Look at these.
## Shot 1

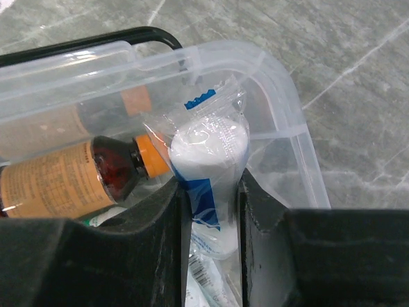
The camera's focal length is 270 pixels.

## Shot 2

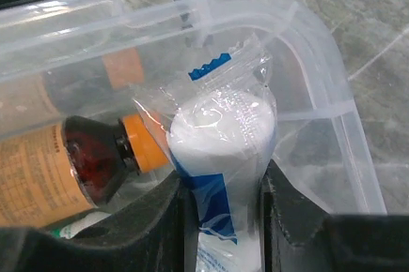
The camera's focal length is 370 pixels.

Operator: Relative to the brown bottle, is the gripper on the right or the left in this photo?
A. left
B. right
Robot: B
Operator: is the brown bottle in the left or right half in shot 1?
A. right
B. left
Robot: B
